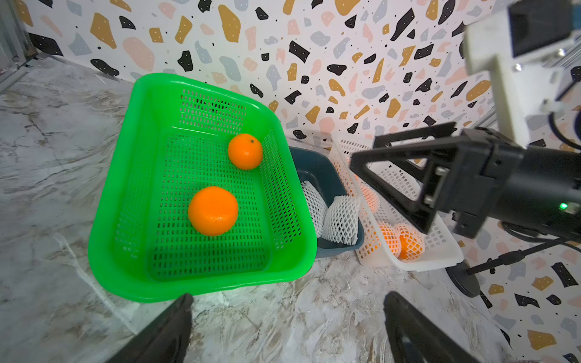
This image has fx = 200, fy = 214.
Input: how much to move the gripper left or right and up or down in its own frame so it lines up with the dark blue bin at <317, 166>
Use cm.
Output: right: 7.8 cm; down: 9.9 cm
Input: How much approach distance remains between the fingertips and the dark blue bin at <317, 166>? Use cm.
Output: roughly 42.5 cm
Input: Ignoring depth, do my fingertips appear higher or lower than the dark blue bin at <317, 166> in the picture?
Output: lower
